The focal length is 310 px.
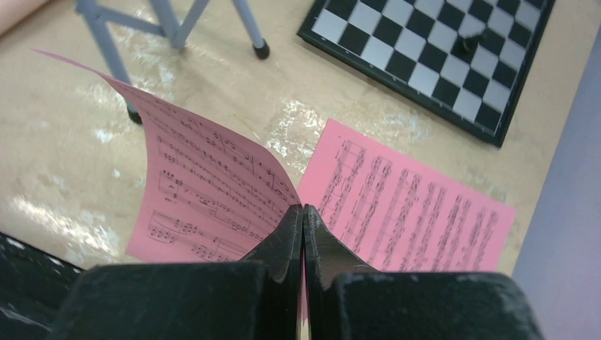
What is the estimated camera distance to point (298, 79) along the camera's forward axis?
40.4 centimetres

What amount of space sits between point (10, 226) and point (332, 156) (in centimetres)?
37.1

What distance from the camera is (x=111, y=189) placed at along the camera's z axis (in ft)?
1.157

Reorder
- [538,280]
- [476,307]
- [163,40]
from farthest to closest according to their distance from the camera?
[538,280], [163,40], [476,307]

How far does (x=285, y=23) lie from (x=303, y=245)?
1.257 ft

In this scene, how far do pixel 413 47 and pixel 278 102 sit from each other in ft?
0.651

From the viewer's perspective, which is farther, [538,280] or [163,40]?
[538,280]

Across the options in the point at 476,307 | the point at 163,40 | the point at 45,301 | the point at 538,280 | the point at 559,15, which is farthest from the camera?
the point at 559,15

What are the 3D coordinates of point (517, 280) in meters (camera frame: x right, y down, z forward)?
(0.302, 0.153, 0.435)

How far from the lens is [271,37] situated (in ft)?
1.322

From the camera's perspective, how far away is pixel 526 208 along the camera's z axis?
44.3cm

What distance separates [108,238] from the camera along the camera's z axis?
1.138 ft

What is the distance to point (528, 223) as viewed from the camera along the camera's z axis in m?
0.442

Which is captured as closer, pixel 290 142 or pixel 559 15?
pixel 290 142

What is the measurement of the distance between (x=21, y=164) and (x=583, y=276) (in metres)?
0.672

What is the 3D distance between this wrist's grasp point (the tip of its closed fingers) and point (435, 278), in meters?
0.117

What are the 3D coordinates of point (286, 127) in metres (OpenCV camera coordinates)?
(-0.025, -0.060, 0.395)

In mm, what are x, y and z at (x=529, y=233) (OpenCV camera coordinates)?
(328, 87, 448)

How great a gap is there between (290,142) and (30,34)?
1.074 feet

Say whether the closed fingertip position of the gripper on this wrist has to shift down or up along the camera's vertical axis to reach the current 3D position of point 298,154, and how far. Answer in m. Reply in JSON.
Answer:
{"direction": "up", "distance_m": 0.051}

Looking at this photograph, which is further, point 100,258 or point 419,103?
point 419,103

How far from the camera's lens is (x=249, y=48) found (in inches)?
15.63

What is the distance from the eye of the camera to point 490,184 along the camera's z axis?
436 millimetres

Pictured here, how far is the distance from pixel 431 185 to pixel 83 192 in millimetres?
433

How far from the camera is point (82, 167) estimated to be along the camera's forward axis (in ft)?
1.148

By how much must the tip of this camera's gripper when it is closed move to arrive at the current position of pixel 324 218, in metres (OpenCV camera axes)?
(0.025, 0.030, 0.243)

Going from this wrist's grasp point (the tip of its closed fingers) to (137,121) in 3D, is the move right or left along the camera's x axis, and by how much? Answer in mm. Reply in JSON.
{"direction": "left", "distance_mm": 196}
